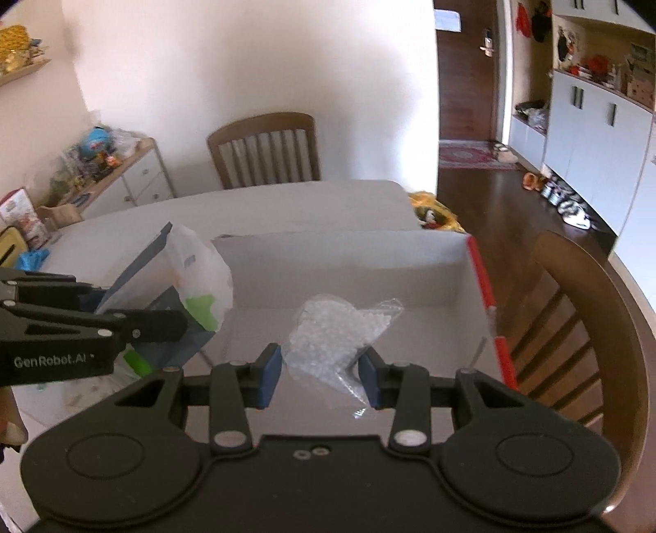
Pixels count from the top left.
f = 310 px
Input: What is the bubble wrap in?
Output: The bubble wrap is in the open white box on the table.
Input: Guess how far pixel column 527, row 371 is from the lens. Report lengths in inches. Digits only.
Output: 18.6
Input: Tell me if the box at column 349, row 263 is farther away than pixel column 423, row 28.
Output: no
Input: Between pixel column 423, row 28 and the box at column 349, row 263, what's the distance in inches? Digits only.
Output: 44.7
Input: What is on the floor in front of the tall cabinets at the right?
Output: A row of shoes
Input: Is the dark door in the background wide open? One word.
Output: No
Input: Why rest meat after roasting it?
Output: Resting lets the juices redistribute so the meat stays moist when cut.
